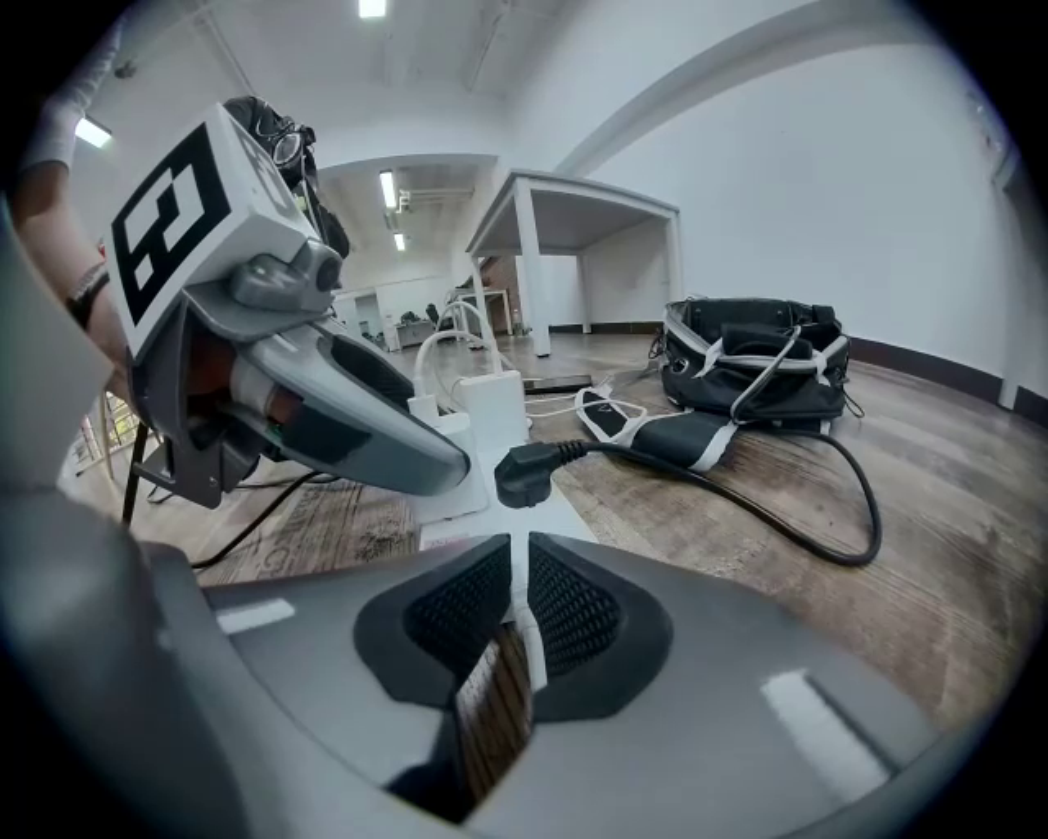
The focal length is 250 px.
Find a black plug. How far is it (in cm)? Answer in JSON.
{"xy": [521, 476], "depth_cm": 14.5}
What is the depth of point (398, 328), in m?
5.58
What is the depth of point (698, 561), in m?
0.11
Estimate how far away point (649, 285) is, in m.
1.42
